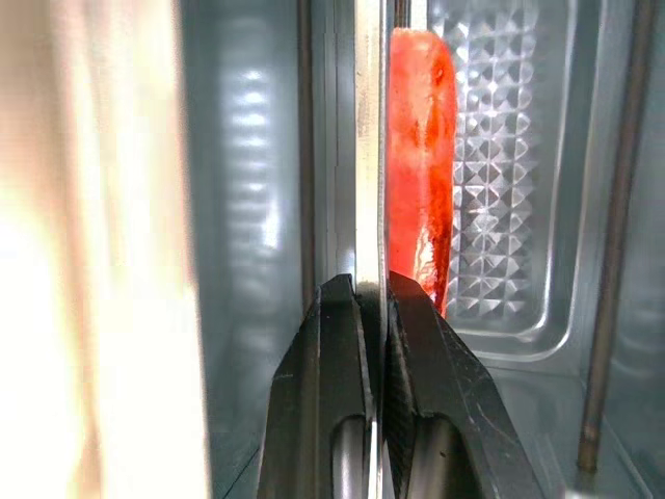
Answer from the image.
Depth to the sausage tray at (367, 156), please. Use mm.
73
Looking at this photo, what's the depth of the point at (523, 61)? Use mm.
291
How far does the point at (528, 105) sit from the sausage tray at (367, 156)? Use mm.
275
